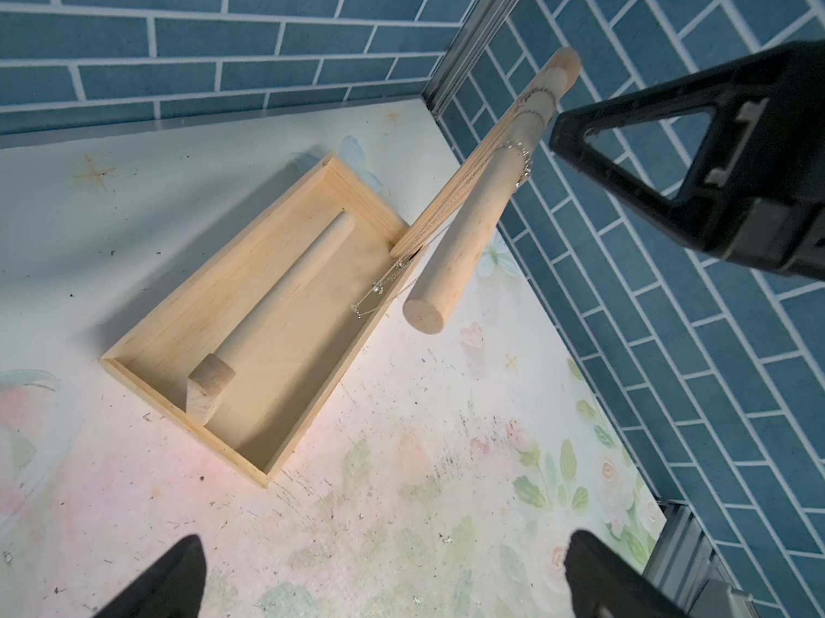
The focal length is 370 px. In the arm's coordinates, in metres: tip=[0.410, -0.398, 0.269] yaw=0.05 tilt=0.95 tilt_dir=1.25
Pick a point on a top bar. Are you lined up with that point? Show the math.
Top bar: pixel (469, 217)
Spot straight below the gripper: (243, 506)
Error right in the image ≈ 0.047 m
Error up in the image ≈ 0.117 m
Image right, in the arm's axes = (cos(yaw), sin(yaw)) = (cos(0.05), sin(0.05)) = (0.999, 0.050)
Image up, in the arm's axes = (-sin(yaw), cos(yaw)) = (-0.050, 0.999)
Move = error right × image right + error up × image up = 0.047 × (0.999, 0.050) + 0.117 × (-0.050, 0.999) = (0.041, 0.119) m
Goal = tip + move = (0.410, -0.398) + (0.041, 0.119) = (0.451, -0.279) m
Length of the move = √(0.041² + 0.119²) = 0.126 m
Lined up (within 0.02 m)? 0.126 ≥ 0.02, so no
